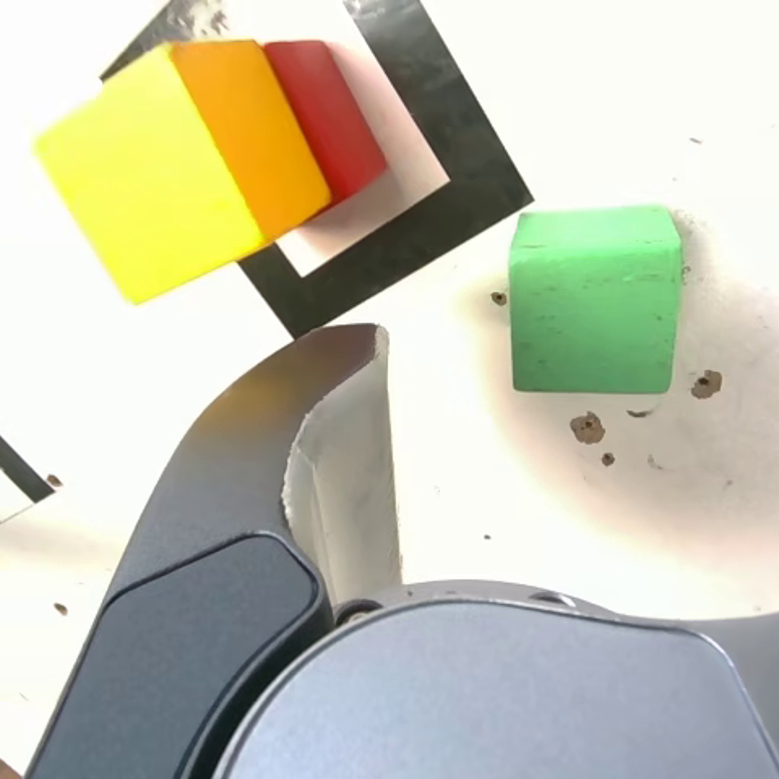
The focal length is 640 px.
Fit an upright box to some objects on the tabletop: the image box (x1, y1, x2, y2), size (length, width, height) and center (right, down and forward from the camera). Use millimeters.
green cube: [510, 206, 683, 394], [40, 40, 40], [56, -27, 176] mm
red block: [265, 41, 386, 208], [39, 7, 40], [-14, -74, 170] mm

